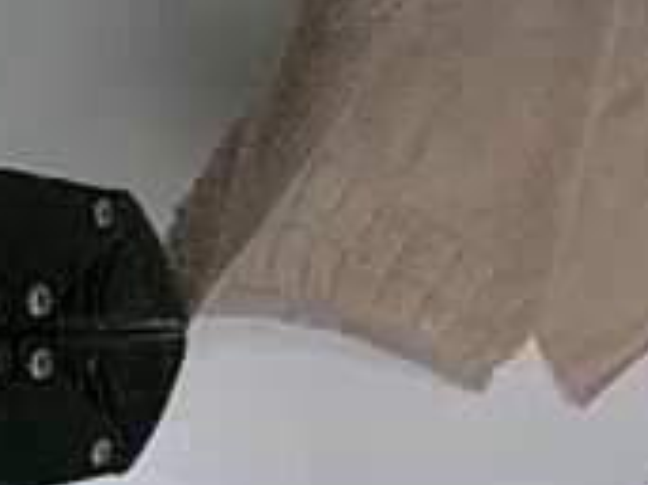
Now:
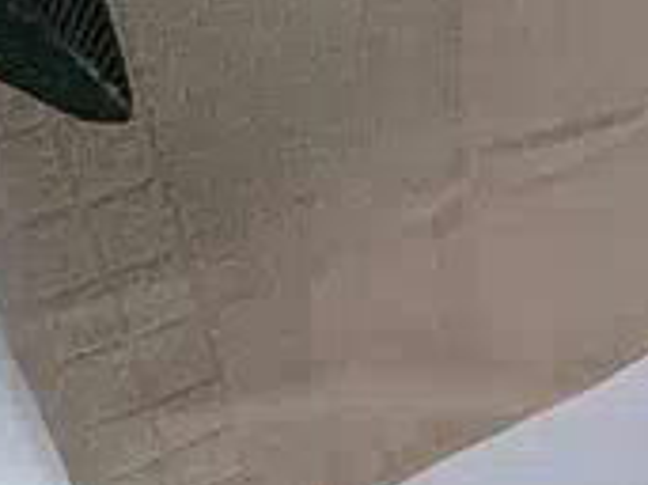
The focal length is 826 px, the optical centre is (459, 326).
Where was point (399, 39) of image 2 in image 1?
[388, 32]
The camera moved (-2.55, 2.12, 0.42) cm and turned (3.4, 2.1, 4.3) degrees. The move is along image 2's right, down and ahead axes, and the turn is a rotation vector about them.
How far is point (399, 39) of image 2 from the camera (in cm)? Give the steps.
Match in image 1: (388, 32)
Lens distortion: small
With the camera's turn undone = (388, 32) rotated by (-3.4, -2.1, -4.3) degrees = (339, 92)
Shift in x = 339 − 399 = -60 px
Pixels from centre = 339 − 459 = -120 px
Depth = (focal length × move right − pixels from centre × move ahead) ÷ shift = (826 × (-2.55) − (-120) × 0.42) ÷ (-60) = (-2106.3 − (-50.4)) ÷ (-60) = -2055.9 ÷ (-60) = 34.3 cm
